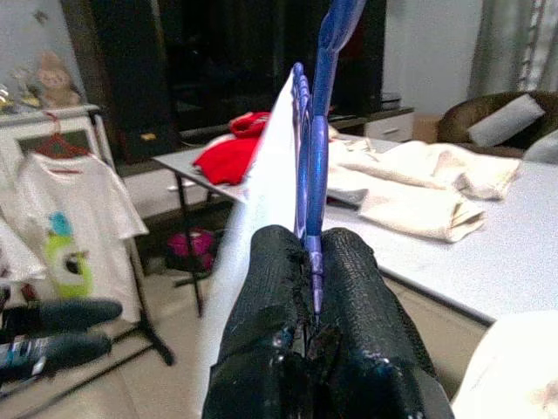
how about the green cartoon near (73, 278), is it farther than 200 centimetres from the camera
No.

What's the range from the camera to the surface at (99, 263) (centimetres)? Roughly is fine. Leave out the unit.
105

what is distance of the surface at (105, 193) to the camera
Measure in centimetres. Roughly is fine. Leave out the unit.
101

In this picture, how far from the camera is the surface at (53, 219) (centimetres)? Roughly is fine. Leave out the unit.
98

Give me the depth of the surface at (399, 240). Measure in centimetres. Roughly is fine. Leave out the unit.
59

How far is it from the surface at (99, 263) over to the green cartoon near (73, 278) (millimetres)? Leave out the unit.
81

